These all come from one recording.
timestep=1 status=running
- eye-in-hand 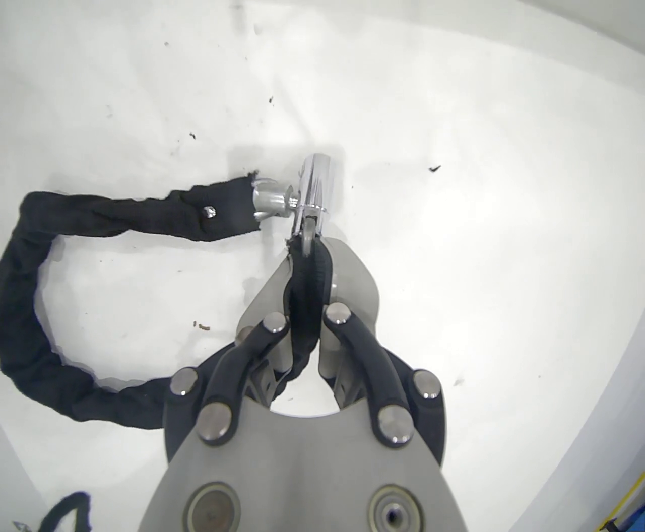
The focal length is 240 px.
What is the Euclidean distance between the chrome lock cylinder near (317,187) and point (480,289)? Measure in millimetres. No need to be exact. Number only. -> 145
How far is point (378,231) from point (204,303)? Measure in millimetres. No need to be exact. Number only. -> 124
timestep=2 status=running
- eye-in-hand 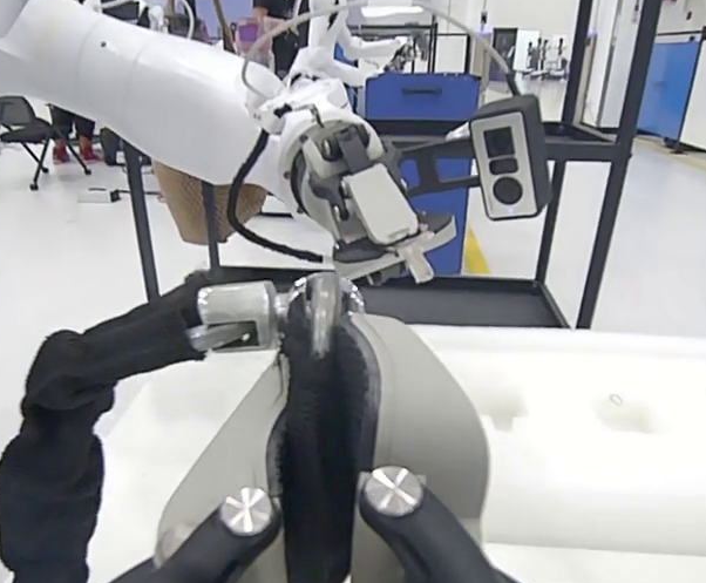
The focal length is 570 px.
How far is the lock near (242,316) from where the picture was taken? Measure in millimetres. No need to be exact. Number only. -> 135
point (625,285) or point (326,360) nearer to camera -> point (326,360)
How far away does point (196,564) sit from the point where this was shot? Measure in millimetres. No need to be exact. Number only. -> 71
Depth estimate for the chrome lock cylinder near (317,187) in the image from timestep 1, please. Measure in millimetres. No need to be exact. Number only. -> 118
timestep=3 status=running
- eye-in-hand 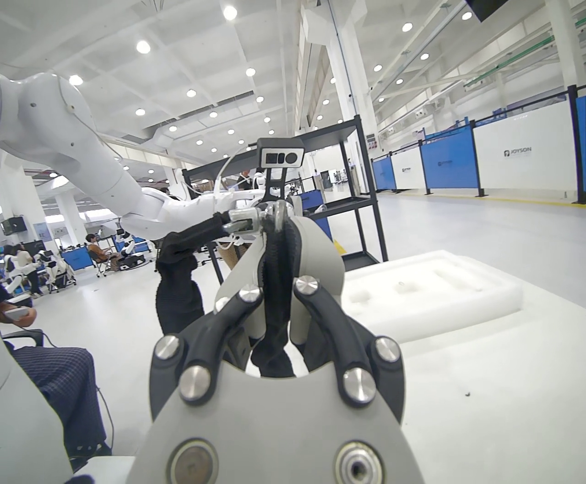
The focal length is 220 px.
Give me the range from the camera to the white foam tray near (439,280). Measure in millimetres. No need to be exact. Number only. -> 406
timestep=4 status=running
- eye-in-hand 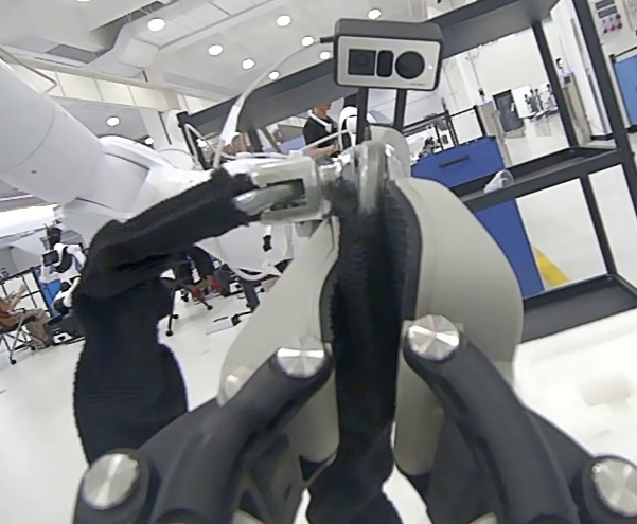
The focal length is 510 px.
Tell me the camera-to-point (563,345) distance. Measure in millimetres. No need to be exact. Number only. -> 485
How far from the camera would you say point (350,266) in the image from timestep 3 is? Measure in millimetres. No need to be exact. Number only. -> 1267
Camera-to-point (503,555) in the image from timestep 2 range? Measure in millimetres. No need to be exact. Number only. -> 316
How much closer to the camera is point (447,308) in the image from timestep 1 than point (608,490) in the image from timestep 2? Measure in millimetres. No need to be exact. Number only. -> 137
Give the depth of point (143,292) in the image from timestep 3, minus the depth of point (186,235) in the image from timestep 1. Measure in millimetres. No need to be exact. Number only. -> 2719
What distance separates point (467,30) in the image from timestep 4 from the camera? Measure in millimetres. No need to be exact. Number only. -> 933
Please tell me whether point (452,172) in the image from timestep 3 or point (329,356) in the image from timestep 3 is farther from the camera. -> point (452,172) in the image from timestep 3
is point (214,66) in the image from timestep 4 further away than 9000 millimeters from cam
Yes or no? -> No.
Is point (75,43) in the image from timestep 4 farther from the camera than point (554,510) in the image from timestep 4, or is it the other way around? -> point (75,43) in the image from timestep 4
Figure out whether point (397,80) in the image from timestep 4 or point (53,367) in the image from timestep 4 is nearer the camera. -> point (397,80) in the image from timestep 4
